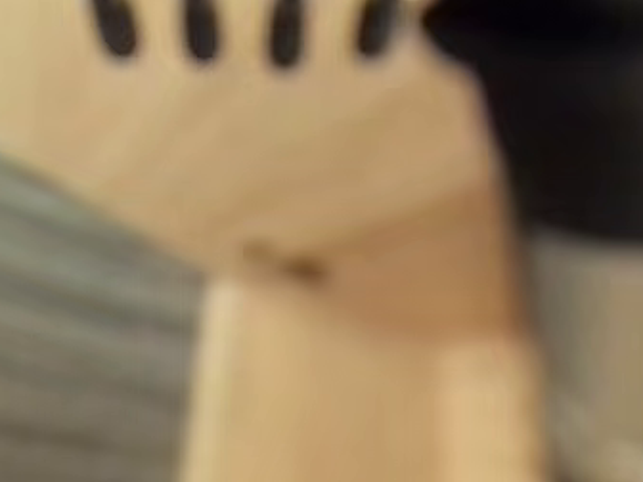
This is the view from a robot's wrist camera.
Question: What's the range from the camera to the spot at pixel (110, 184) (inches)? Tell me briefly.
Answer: About 19.8in.

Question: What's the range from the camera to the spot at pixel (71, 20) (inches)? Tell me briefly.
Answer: About 14.8in.

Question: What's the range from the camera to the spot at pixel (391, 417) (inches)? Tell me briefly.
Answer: About 21.7in.

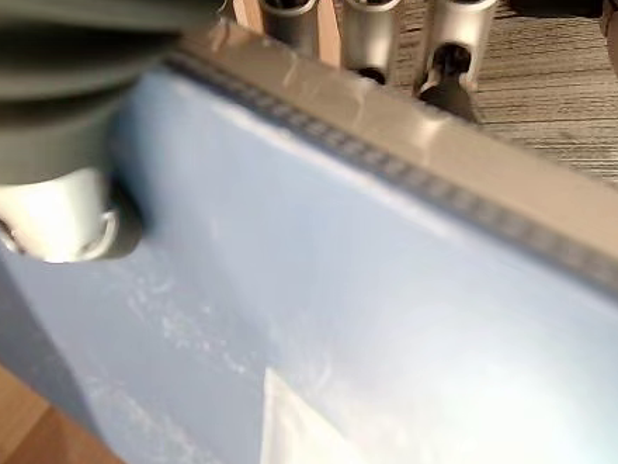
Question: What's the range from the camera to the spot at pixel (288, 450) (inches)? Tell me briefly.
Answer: About 5.1in.

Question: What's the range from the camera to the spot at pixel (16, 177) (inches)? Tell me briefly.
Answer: About 2.9in.

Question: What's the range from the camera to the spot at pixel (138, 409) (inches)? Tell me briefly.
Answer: About 6.5in.

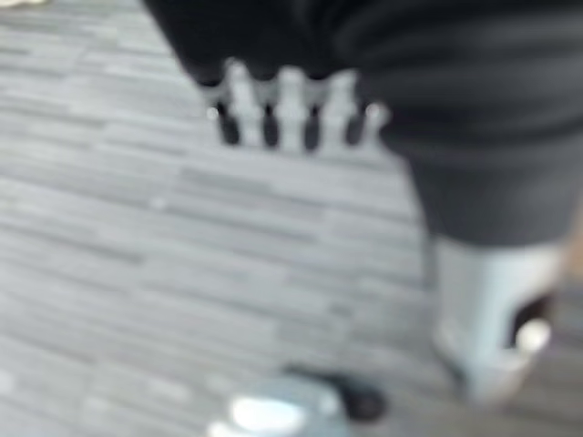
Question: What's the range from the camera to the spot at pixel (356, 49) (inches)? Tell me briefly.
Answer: About 2.7in.

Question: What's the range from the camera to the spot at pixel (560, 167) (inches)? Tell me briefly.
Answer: About 3.6in.

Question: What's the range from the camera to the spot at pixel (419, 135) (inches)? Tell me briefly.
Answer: About 3.0in.

